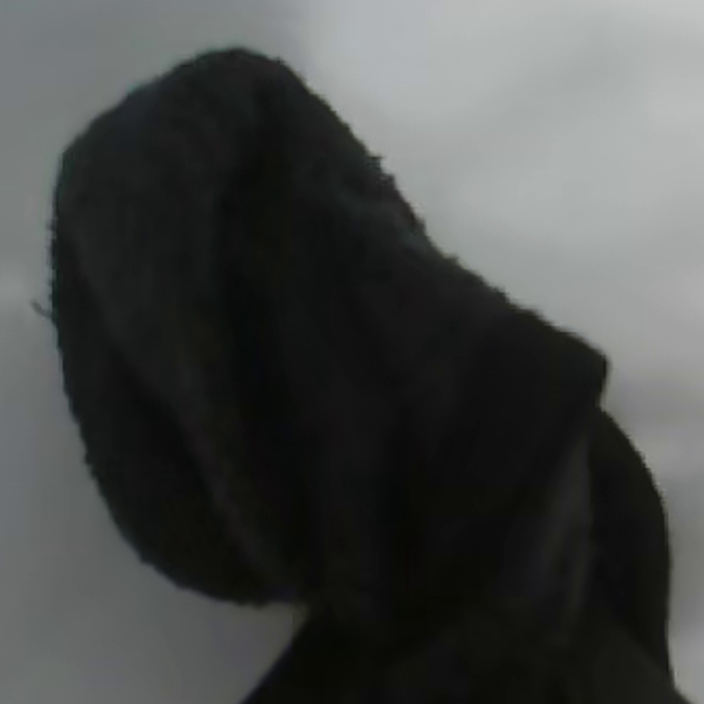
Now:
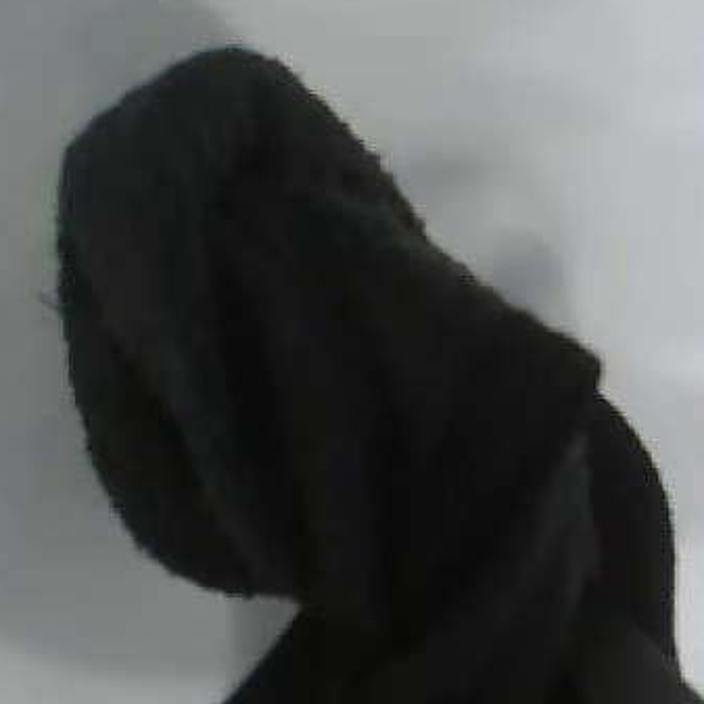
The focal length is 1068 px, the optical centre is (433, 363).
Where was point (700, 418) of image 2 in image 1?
out of view
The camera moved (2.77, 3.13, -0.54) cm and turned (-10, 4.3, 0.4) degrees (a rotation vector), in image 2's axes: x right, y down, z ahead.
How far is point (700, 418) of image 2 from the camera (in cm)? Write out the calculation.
Match in image 1: out of view, so can't triangulate
Depth by eye ≈ 14.4 cm
